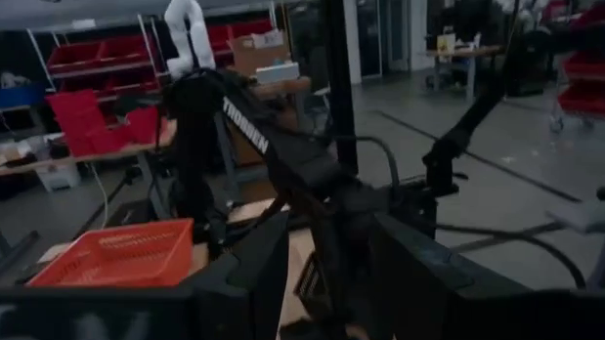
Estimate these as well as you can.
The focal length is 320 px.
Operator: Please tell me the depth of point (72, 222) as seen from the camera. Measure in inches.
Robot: Approximately 118.4 in.
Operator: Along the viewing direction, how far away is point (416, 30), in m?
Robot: Around 6.085 m.
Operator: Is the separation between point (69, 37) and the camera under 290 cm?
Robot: no
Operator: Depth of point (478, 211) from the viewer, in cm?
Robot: Estimated at 232.2 cm.
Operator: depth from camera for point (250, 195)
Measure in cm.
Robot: Roughly 239.0 cm.
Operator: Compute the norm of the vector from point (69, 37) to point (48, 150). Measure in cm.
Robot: Around 270.6 cm, point to point.
